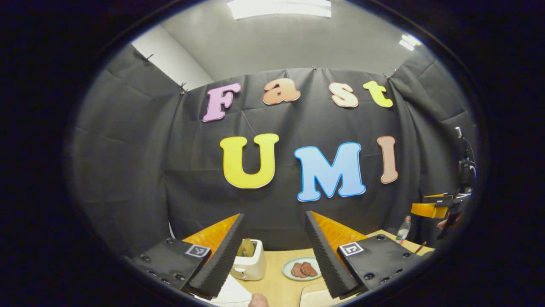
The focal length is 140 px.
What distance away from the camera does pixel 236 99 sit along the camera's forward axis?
880mm

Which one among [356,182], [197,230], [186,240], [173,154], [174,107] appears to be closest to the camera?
[186,240]

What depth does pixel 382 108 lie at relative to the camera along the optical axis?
0.667 meters

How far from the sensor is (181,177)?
76.8cm

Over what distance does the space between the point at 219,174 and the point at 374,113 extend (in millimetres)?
1086

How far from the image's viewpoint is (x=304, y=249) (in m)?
0.618

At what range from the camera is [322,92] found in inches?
30.73

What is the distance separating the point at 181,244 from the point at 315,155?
69.8cm

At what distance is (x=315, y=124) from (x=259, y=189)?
1.724 feet

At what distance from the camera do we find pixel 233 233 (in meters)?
0.100

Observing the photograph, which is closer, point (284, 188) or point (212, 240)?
point (212, 240)

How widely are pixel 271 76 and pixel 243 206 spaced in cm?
105.0

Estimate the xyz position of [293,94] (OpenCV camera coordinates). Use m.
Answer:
(0.138, -0.472, 0.811)

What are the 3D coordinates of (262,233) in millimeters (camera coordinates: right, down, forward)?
(-57, 500, 662)

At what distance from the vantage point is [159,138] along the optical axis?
0.750 m

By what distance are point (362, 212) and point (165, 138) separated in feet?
4.756

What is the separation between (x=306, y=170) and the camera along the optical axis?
68.3 cm

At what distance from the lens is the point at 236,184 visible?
72.7cm

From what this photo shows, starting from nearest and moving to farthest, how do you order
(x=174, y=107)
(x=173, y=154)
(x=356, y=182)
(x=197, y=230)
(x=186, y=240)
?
1. (x=186, y=240)
2. (x=356, y=182)
3. (x=197, y=230)
4. (x=173, y=154)
5. (x=174, y=107)

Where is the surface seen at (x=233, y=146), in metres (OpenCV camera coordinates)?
(-0.229, -0.071, 0.784)

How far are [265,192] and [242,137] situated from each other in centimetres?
38.2

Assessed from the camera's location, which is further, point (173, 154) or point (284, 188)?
point (173, 154)
